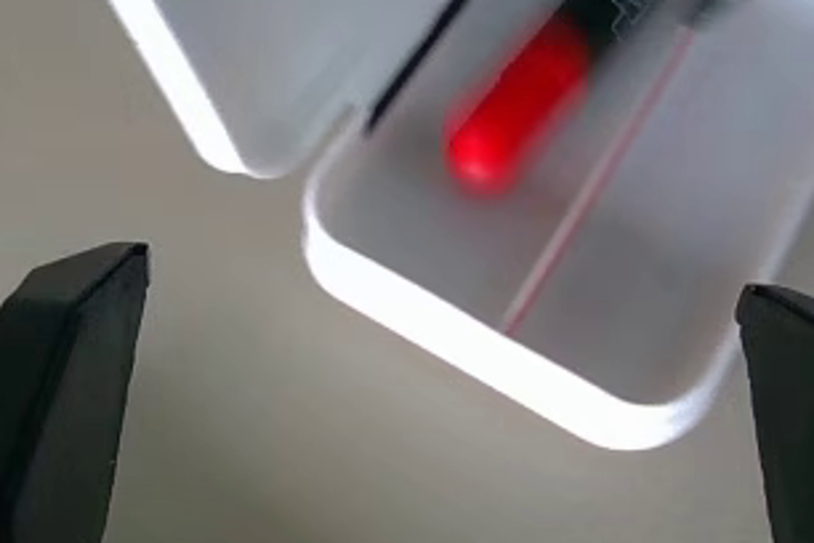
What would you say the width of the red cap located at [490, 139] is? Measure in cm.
1.3 centimeters
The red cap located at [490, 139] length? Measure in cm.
4.0 centimeters
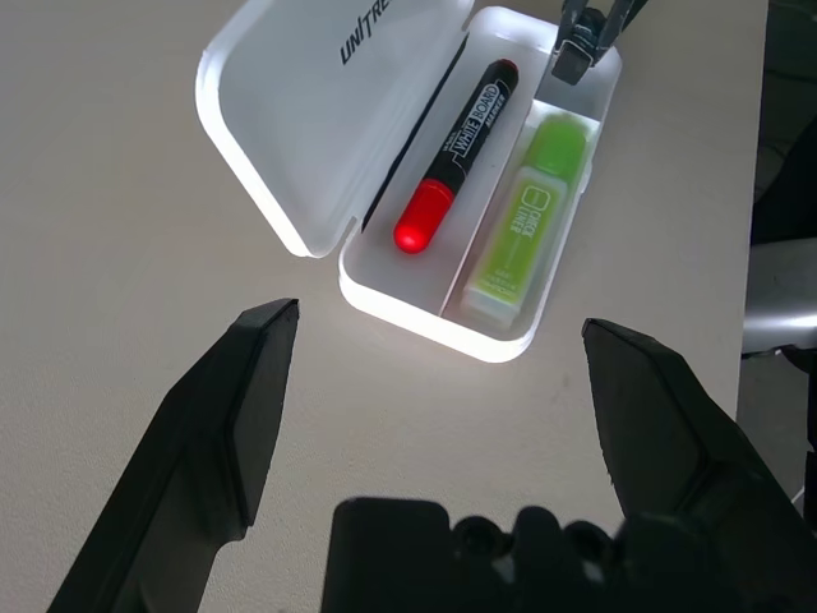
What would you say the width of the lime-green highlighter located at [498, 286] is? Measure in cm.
2.3 centimeters
